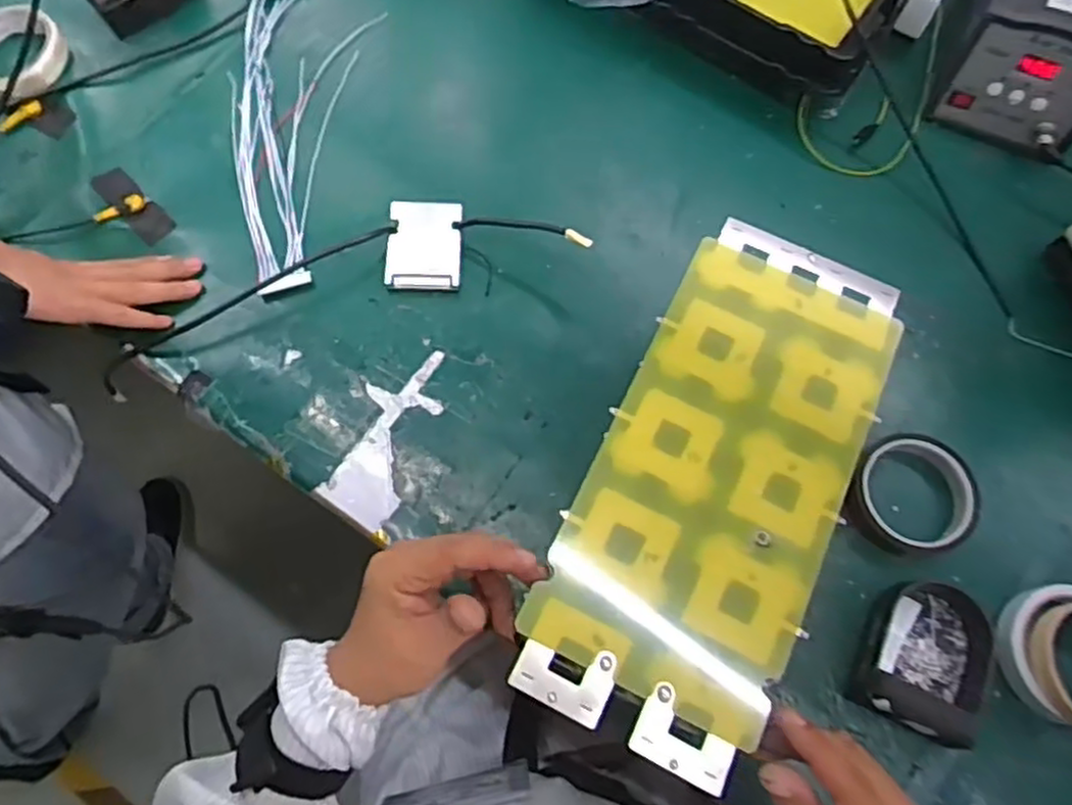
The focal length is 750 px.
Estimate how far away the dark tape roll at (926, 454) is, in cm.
58.2
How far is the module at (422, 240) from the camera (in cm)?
64.1
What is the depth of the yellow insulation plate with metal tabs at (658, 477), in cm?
43.3
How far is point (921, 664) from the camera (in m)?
0.524
